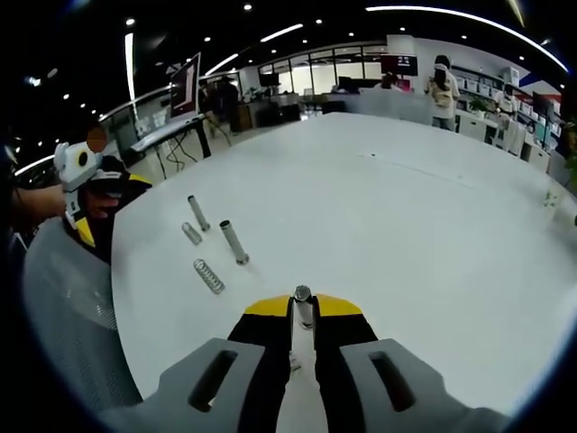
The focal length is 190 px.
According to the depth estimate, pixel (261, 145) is 60.3 cm from the camera.
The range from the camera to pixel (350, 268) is 18.7 cm.
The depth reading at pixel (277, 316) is 8.2 cm.
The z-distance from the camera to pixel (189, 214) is 31.8 cm.
